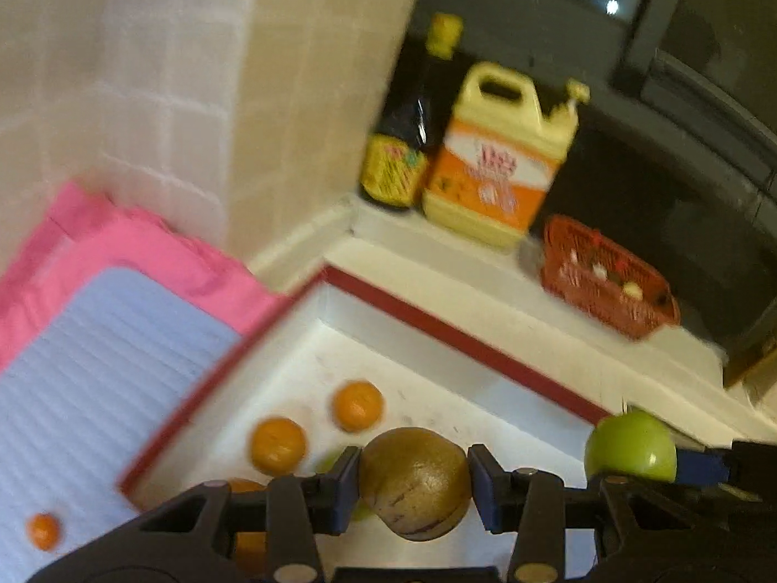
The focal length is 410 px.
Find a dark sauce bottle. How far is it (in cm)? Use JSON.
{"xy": [407, 125], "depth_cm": 45.1}
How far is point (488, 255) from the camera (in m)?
0.531
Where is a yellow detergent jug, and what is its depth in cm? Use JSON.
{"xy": [501, 157], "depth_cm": 44.7}
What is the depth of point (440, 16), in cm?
36.4
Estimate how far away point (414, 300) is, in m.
0.489
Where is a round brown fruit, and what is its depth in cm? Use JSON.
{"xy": [413, 481], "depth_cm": 12.8}
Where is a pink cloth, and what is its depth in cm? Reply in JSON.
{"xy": [137, 245], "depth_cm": 30.1}
